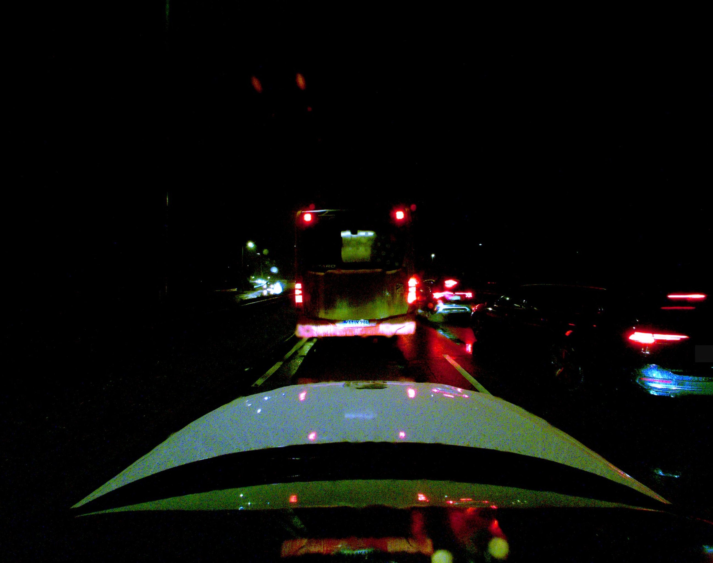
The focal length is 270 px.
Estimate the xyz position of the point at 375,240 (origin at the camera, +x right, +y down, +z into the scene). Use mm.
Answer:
(295, -793, 5517)

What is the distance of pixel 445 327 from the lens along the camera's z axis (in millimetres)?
8462

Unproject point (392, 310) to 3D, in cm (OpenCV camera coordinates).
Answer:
(64, 62, 550)

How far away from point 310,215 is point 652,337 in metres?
5.36

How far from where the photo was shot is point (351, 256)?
5.48 meters

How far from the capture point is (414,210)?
5.54 m

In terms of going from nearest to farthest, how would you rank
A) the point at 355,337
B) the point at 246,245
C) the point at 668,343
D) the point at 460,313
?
the point at 668,343
the point at 355,337
the point at 460,313
the point at 246,245

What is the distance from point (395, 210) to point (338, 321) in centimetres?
258

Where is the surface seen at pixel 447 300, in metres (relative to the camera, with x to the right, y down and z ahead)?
(3.22, 0.78, 10.02)

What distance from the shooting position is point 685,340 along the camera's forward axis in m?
2.79

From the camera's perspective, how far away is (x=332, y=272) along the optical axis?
18.0 ft

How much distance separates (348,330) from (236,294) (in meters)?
35.0

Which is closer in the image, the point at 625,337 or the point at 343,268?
the point at 625,337

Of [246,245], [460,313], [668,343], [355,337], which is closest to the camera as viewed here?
[668,343]

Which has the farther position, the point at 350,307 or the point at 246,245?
the point at 246,245

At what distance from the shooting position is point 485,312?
6069 mm

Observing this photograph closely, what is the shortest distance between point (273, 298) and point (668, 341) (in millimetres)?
11220

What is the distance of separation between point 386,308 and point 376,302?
25cm

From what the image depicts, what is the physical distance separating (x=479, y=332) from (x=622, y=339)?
3.64m

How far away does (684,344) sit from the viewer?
9.26 ft

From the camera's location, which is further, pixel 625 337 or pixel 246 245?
pixel 246 245

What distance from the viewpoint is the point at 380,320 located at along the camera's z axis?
5.48m

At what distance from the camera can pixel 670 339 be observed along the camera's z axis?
2805 millimetres
